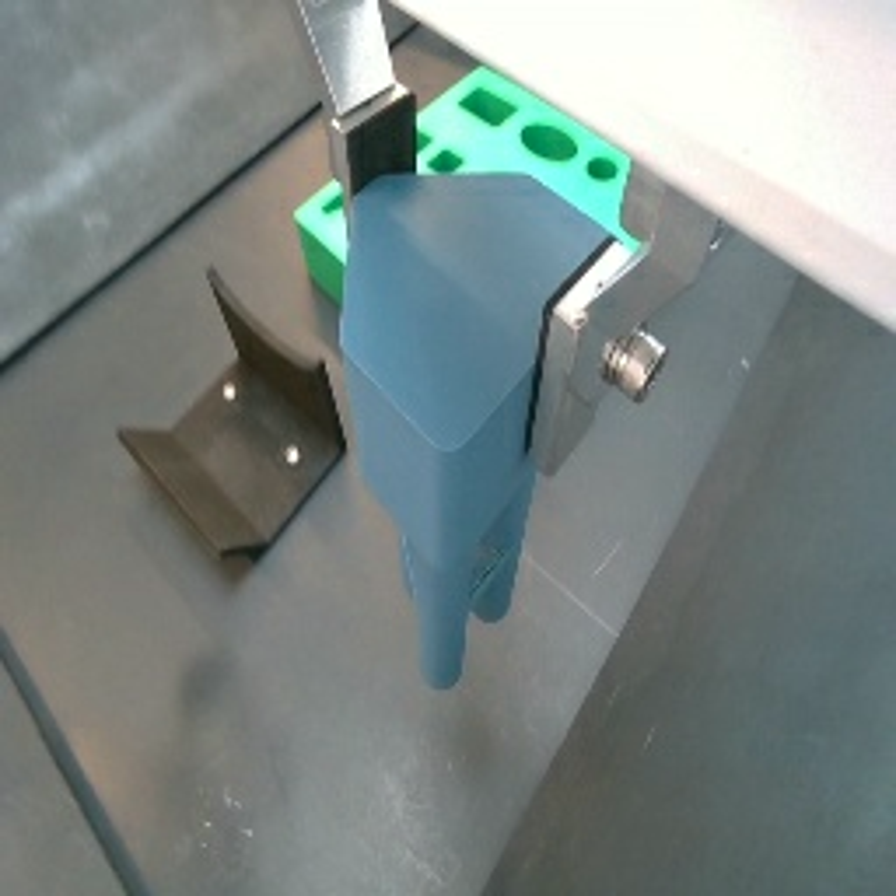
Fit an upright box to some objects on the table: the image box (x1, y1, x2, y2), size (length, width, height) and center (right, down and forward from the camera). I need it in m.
- black curved bracket: [119, 270, 346, 556], [0.119, 0.104, 0.058], [-0.152, -0.009, 0.380] m

